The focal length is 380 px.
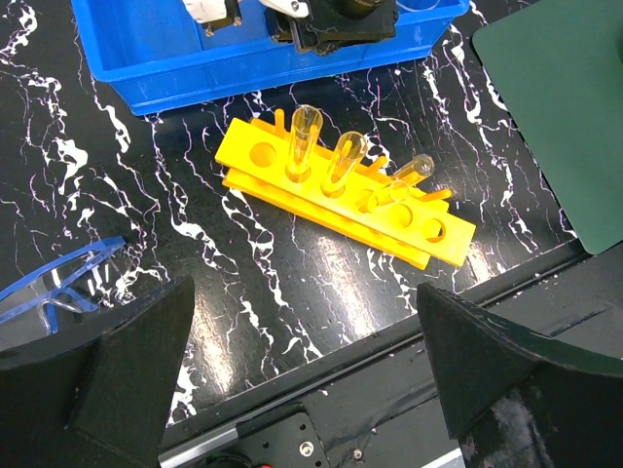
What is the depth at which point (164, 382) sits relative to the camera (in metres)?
0.12

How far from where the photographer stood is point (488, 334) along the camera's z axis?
0.302 feet

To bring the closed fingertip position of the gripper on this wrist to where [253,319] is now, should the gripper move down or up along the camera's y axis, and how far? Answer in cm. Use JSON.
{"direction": "down", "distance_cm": 6.5}

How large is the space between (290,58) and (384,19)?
0.385 feet

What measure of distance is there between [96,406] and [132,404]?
18 mm

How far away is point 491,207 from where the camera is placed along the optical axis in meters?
0.43

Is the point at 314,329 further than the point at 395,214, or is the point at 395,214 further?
the point at 314,329

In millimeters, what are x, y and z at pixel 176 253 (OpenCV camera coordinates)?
(-139, 17, 388)

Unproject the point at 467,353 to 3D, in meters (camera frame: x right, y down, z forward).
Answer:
(0.043, 0.032, 0.104)

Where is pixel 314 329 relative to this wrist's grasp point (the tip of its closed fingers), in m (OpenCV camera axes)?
(0.004, 0.076, 0.249)

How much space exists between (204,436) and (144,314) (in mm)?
337

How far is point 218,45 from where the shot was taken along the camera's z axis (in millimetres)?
407

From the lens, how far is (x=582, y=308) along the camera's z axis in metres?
0.43

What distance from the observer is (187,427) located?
1.240 feet

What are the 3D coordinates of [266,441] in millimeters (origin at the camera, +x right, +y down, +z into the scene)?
(-47, 205, 380)

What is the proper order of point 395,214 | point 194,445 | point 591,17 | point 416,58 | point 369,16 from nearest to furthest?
point 369,16
point 395,214
point 194,445
point 416,58
point 591,17

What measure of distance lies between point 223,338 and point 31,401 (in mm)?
339

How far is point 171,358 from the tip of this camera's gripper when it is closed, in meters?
0.06

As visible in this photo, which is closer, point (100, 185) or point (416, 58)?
point (100, 185)

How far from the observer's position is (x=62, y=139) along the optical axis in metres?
0.38

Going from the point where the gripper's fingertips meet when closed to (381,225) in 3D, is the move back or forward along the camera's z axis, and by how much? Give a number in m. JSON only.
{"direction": "forward", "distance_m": 0.174}

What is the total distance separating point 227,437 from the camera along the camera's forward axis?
377 millimetres

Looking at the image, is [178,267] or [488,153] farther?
[488,153]

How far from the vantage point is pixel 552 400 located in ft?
0.23

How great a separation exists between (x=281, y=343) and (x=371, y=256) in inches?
5.18

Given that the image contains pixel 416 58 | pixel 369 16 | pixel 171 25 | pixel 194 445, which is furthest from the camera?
pixel 416 58

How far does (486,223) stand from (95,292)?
0.42 m
